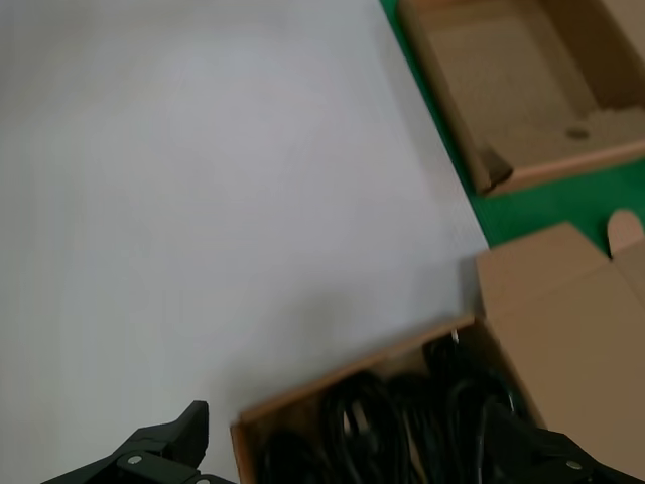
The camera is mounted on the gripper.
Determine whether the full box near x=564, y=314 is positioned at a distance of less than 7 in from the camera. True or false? False.
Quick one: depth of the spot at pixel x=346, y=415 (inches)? 10.7 in, roughly.
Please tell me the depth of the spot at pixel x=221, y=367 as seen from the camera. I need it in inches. The camera is 12.2 in from the spot at pixel x=221, y=367.
